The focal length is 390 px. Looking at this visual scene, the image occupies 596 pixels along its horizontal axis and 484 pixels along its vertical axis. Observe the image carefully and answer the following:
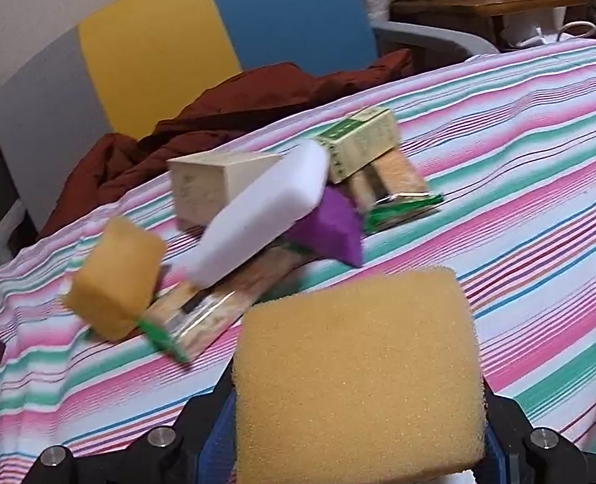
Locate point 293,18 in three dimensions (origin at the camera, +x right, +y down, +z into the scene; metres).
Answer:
(-0.028, -0.593, 0.919)

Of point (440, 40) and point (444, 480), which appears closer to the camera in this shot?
point (444, 480)

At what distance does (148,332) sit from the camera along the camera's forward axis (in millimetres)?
238

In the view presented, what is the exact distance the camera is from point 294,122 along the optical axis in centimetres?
47.2

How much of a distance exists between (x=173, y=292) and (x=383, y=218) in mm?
148

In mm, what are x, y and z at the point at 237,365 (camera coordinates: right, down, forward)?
(-17, 33, 102)

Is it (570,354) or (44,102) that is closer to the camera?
(570,354)

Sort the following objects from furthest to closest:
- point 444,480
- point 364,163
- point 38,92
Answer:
point 38,92 > point 364,163 > point 444,480

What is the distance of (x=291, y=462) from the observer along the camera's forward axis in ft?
0.272

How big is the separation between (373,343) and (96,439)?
20.0 cm

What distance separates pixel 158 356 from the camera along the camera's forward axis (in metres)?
0.233

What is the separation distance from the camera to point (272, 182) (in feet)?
0.670

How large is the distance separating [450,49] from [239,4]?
22.12 inches

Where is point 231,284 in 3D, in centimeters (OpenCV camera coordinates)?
(-4.0, 2.5, 23.3)

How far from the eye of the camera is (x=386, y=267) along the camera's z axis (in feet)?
0.752

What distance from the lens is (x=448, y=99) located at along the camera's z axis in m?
0.398

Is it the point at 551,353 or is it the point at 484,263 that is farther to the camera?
the point at 484,263

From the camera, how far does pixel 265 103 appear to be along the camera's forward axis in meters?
0.591

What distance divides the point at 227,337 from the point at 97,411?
10.3 cm

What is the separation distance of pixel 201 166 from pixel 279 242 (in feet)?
0.291

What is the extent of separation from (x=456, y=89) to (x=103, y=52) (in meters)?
0.917

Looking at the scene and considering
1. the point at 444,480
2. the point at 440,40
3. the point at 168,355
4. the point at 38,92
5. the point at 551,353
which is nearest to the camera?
the point at 444,480

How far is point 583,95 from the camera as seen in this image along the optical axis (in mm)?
321
